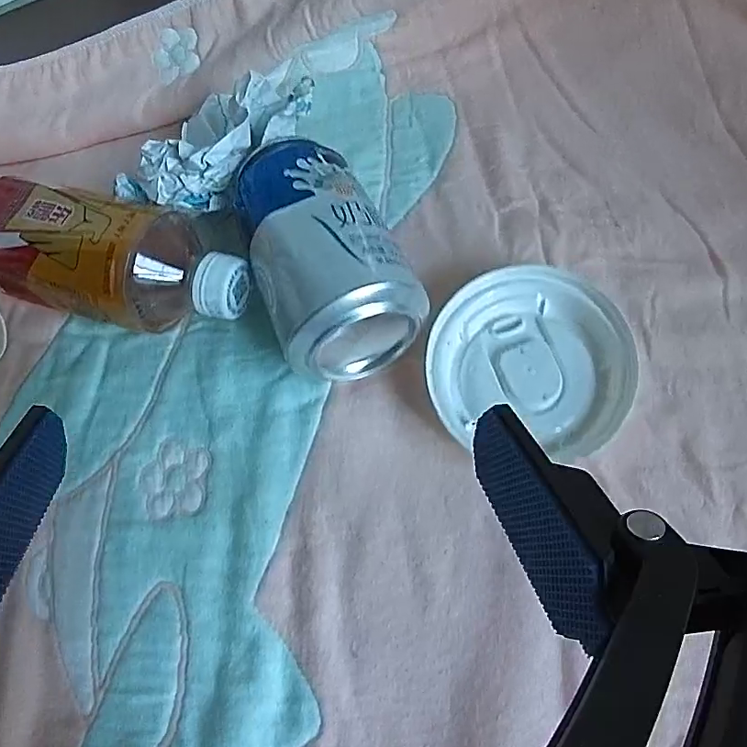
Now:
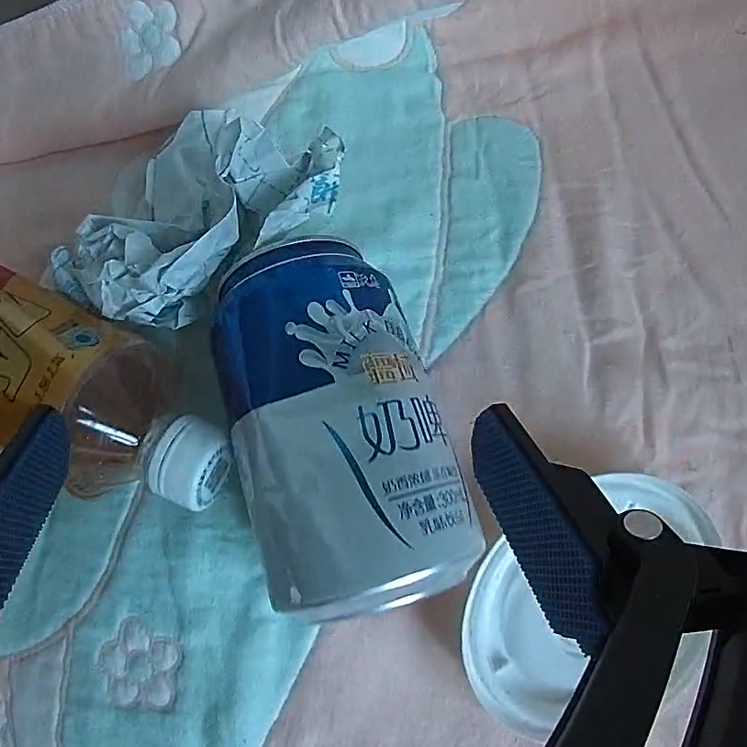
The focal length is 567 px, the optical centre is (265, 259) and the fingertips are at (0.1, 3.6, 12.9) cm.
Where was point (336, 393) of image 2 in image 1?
[316, 199]
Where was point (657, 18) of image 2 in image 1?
[533, 10]
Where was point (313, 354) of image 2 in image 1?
[301, 182]
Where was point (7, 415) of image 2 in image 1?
[89, 258]
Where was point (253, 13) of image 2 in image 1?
[252, 31]
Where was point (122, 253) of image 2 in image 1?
[175, 152]
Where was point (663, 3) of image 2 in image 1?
out of view
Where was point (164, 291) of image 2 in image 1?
[203, 174]
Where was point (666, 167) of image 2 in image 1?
[549, 107]
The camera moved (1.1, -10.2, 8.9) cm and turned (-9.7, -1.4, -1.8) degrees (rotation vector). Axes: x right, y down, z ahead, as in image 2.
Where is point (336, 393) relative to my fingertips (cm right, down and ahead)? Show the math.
Same point in image 1: (316, 199)
Lens distortion: small
Corrected for the turn = (316, 199) rotated by (9.7, 1.4, 1.8) degrees = (335, 101)
Shift in y = 101 - 393 = -292 px
Pixels from centre = 101 - 259 = -158 px
Depth = (focal length × move down - pixels from centre × move ahead) / shift = (567 × (-10.2) - (-158) × 8.9) / (-292) = (-5783.4 - (-1406.2)) / (-292) = -4377.2 / (-292) = 15.0 cm
Right of the camera = (x - centre x) × depth / focal length = (336 - 265) × 15.0 / 567 = 1.9 cm
Down from the camera = (y - centre y) × depth / focal length = (393 - 259) × 15.0 / 567 = 3.5 cm
From the fingertips = (right, down, depth) - fingertips = (1.9, 3.5, 15.0) - (0.1, 3.6, 12.9) = (1.8, -0.1, 2.1) cm
Between the fingers? no
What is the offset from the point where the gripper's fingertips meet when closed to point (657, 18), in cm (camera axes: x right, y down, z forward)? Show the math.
Same point in image 1: (533, 10)
Lens distortion: large, but it has little effect on this depth
Corrected for the turn = (533, 10) rotated by (9.7, 1.4, 1.8) degrees = (587, -109)
Shift in y = -109 - 18 = -127 px
Pixels from centre = -109 - 259 = -368 px
Depth = (focal length × move down - pixels from centre × move ahead) / shift = (567 × (-10.2) - (-368) × 8.9) / (-127) = (-5783.4 - (-3275.2)) / (-127) = -2508.2 / (-127) = 19.7 cm
Right of the camera ≈ 18.1 cm
Down from the camera ≈ -11.1 cm
From the fingertips = (right, down, depth) - fingertips = (18.1, -11.1, 19.7) - (0.1, 3.6, 12.9) = (18.0, -14.7, 6.8) cm
Between the fingers? no
